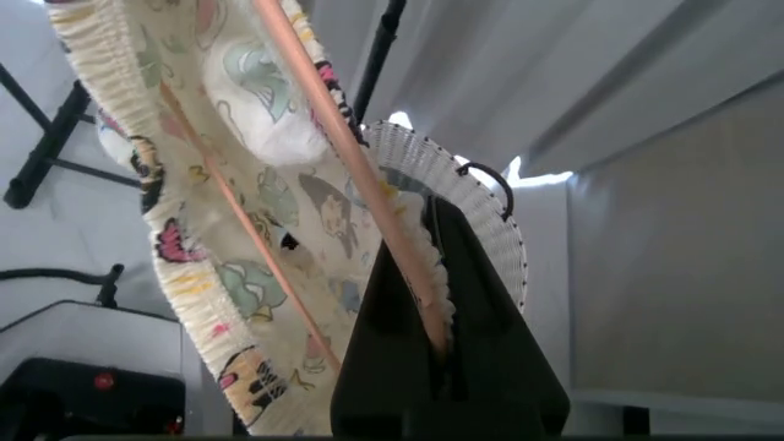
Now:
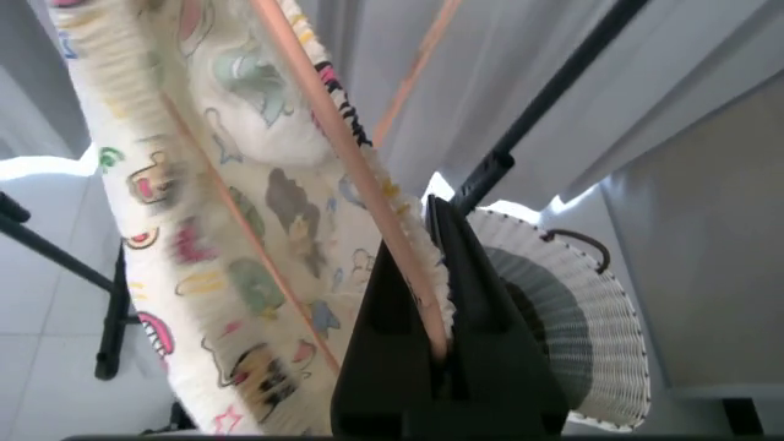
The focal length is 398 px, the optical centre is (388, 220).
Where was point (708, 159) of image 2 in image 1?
[667, 166]
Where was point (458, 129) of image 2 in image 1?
[416, 58]
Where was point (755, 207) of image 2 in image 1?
[695, 216]
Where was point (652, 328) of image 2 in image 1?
[575, 325]
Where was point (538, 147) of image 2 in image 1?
[492, 99]
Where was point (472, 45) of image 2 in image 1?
out of view
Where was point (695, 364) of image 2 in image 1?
[603, 364]
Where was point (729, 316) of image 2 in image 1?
[644, 320]
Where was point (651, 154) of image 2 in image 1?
[619, 156]
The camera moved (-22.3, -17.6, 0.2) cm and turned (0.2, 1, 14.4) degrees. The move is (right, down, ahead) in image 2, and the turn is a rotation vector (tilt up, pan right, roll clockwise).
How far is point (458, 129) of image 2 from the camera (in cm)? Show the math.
Same point in image 1: (416, 58)
Lens distortion: small
Without the rotation = (416, 58) rotated by (-0.2, -1, -14.4) degrees = (368, 59)
Disparity in x = 368 - 458 = -90 px
Pixels from centre = 368 - 388 = -20 px
Depth = (focal length × move right - pixels from centre × move ahead) / disparity = (398 × (-22.3) - (-20) × 0.2) / (-90) = (-8875.4 - (-4)) / (-90) = -8871.4 / (-90) = 98.6 cm
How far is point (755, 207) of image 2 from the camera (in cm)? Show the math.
Same point in image 1: (695, 216)
Lens distortion: too large to triangulate
Depth by eye ≈ 106.2 cm
